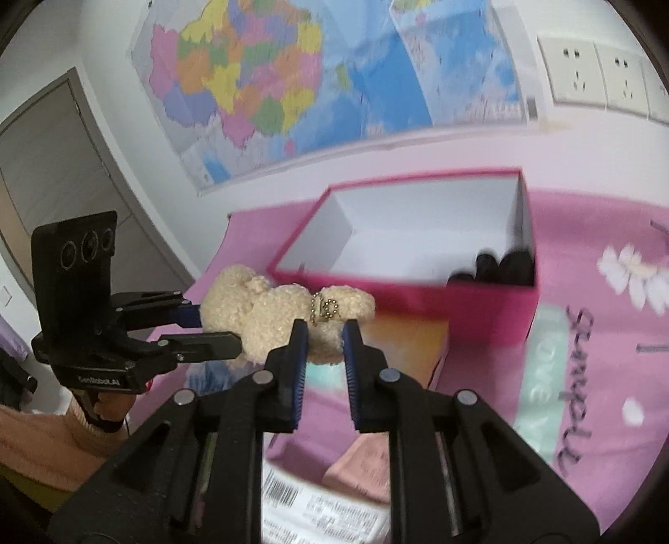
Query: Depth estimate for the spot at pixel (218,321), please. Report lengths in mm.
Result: 151
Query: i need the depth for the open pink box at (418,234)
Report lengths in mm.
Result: 370
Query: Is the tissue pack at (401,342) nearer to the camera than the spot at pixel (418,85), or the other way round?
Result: tissue pack at (401,342)
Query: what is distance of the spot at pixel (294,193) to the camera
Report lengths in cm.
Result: 55.5
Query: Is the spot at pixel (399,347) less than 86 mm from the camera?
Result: no
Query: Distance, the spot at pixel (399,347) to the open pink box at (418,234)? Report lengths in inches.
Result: 8.7
